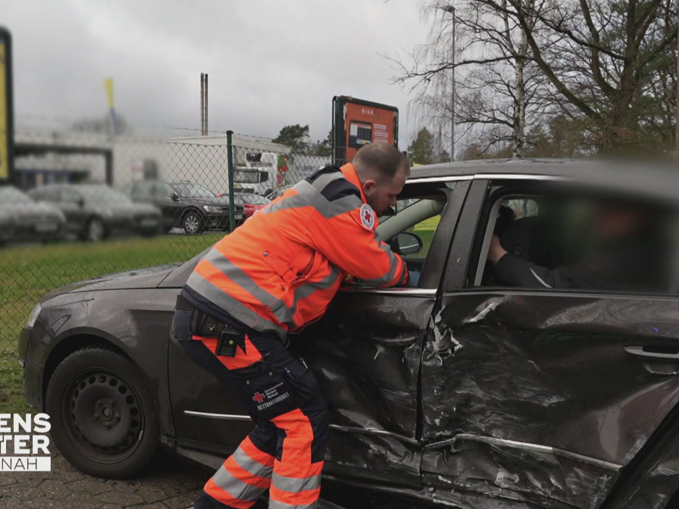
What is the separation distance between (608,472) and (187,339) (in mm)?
1587

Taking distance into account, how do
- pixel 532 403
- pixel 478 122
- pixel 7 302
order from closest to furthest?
pixel 532 403 → pixel 7 302 → pixel 478 122

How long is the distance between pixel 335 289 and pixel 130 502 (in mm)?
1553

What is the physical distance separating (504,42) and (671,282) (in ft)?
59.7

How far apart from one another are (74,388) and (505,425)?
2.17 m

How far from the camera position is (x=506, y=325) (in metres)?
2.26

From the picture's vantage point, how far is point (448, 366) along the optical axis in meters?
2.36

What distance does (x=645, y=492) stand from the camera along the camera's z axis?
81.3 inches

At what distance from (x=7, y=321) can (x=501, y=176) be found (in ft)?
19.0

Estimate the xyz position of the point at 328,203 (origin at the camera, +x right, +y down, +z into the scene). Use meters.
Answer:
(-0.04, -0.19, 2.31)

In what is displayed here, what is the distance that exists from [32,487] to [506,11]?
18.4 meters

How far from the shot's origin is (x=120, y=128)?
126 centimetres

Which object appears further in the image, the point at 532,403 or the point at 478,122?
the point at 478,122

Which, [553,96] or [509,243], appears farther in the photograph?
[553,96]

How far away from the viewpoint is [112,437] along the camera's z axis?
3161 mm

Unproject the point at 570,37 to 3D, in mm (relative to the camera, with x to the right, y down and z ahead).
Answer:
(6710, -6309, 18121)

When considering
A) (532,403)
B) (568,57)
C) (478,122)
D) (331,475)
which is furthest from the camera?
(478,122)

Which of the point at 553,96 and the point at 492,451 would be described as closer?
the point at 492,451

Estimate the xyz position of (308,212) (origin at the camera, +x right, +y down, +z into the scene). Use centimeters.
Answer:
(-12, -16, 233)

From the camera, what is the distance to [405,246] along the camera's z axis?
3.25 m

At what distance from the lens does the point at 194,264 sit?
9.56ft

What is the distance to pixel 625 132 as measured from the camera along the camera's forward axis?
241 inches

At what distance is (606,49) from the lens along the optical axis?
17285mm
